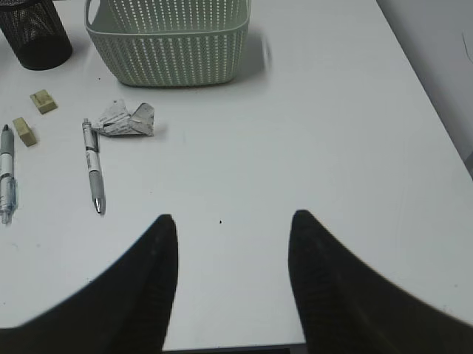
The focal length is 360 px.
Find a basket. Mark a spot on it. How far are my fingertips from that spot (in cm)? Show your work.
Where the fingertips would meet: pixel (234, 239), depth ~ 12.1 cm
Basket: pixel (171, 40), depth ~ 43.1 cm
Forward = object depth - fingertip depth = 43.1 - 12.1 = 31.0 cm
Right of the fingertips ~ -7.8 cm
Down from the fingertips ~ -17.0 cm
Straight-line distance = sqrt(forward**2 + right**2 + down**2) = sqrt(31.0**2 + (-7.8)**2 + (-17.0)**2) = 36.2 cm
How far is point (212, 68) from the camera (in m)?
0.474
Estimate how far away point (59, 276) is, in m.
0.341
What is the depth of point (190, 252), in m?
0.351
